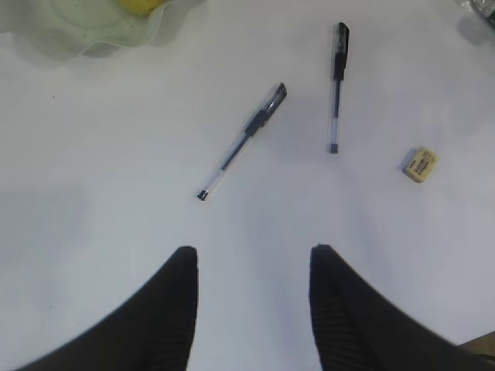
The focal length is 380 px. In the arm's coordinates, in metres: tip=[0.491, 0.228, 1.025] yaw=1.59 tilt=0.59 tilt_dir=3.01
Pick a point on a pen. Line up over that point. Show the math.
Pen: at (341, 34)
Where the gripper would land: (223, 261)
Gap right in the picture ≈ 0.125 m
Gap up in the picture ≈ 0.249 m
Picture right, in the arm's axes = (cos(yaw), sin(yaw)) = (cos(1.59), sin(1.59)) = (-0.019, 1.000)
Picture up, in the arm's axes = (-sin(yaw), cos(yaw)) = (-1.000, -0.019)
Move = gap right × picture right + gap up × picture up = 0.125 × (-0.019, 1.000) + 0.249 × (-1.000, -0.019) = (-0.251, 0.120) m
Target = tip + move = (0.491, 0.228) + (-0.251, 0.120) = (0.240, 0.348) m
Length of the move = √((-0.251)² + 0.120²) = 0.278 m
Lined up already (within 0.02 m)? 0.278 ≥ 0.02, so no
